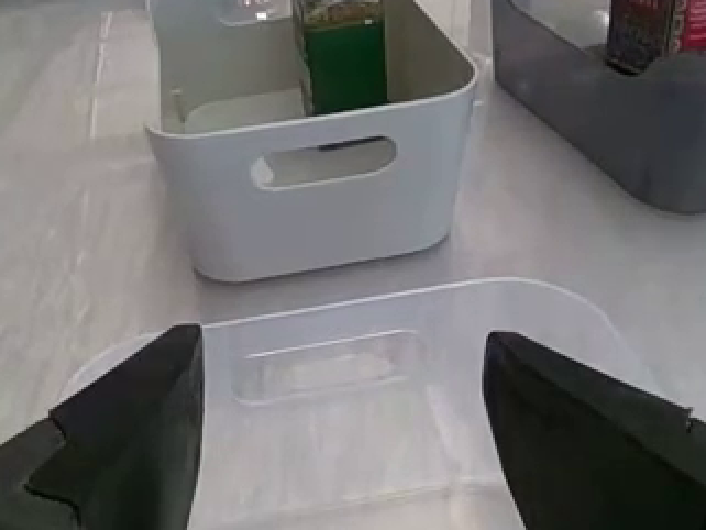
how far is the spot at pixel (172, 82) from the spot at pixel (152, 405) in real life
1: 849 mm
2: 394 mm

2

Is the spot at pixel (196, 377) further away from the camera than the spot at pixel (172, 82)?
1: No
2: Yes

1

Please tell me whether the spot at pixel (152, 405) or the spot at pixel (462, 122) is farther from the camera.
1: the spot at pixel (462, 122)
2: the spot at pixel (152, 405)

1

Compute the depth of the spot at pixel (513, 443) in camera coordinates.
1: 63 mm
2: 99 mm

2

Estimate the distance between the camera and the spot at pixel (658, 71).
1: 315 mm
2: 782 mm
3: 200 mm
4: 496 mm

1

Looking at this photo, what's the depth of the spot at pixel (23, 106)?
1: 329 mm
2: 480 mm
3: 699 mm
4: 1018 mm

2

